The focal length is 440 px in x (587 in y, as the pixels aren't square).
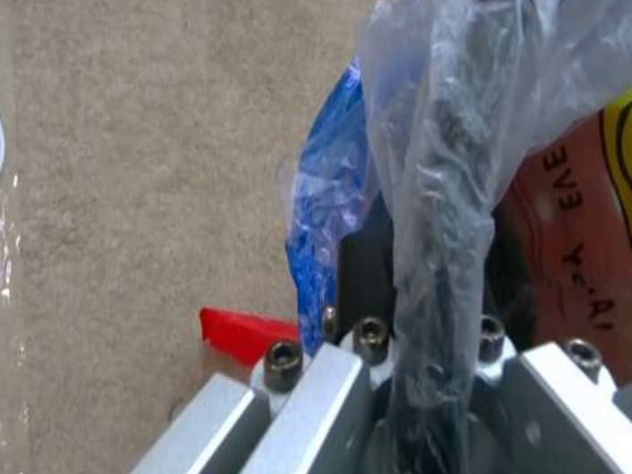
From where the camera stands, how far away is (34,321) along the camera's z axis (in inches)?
13.51

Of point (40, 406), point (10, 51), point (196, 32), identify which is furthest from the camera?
point (196, 32)

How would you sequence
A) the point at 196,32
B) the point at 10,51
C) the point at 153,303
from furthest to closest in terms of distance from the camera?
1. the point at 196,32
2. the point at 10,51
3. the point at 153,303

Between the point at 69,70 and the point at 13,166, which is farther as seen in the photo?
the point at 69,70

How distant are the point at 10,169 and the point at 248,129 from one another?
0.675 ft

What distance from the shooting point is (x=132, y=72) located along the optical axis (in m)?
0.460

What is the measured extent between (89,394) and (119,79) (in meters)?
0.235

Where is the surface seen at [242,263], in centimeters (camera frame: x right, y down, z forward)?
(-6.5, 1.8, 41.2)

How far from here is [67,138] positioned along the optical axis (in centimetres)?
41.0

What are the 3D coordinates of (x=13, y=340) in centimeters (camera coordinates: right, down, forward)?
(-21.3, 5.5, 33.5)

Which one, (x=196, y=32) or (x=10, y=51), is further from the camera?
(x=196, y=32)

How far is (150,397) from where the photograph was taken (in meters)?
0.346

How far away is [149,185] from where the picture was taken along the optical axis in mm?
416

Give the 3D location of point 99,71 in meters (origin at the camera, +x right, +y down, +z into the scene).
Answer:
(-0.209, -0.121, 0.448)

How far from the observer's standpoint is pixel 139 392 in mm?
345

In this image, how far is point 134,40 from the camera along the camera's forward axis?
47.6 cm

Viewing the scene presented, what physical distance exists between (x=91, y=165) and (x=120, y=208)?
0.041m

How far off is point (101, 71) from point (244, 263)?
0.667ft

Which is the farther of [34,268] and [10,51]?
[10,51]

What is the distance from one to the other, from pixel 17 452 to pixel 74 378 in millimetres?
45

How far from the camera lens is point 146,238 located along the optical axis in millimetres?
395

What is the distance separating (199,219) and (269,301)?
87 mm

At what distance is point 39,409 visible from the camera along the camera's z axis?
323 millimetres
